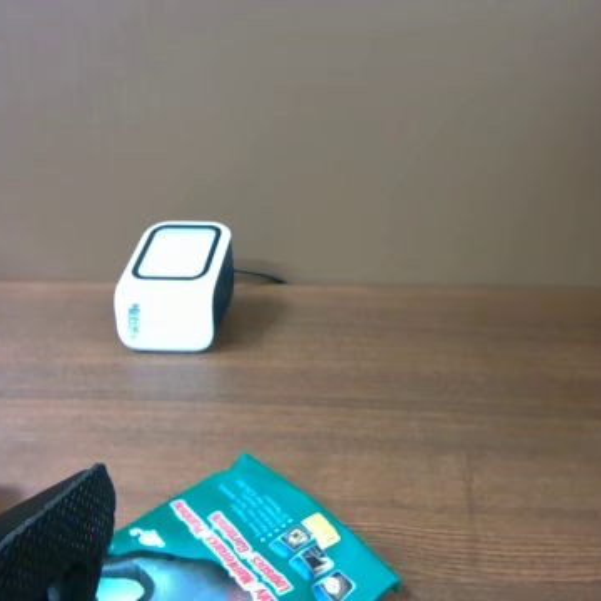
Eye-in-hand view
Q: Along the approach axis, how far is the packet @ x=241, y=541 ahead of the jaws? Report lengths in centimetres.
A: Roughly 13.2 cm ahead of the tips.
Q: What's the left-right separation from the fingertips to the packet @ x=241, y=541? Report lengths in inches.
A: Just about 2.8 in left.
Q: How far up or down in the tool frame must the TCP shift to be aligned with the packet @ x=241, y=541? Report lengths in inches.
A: It's 6.4 in down.
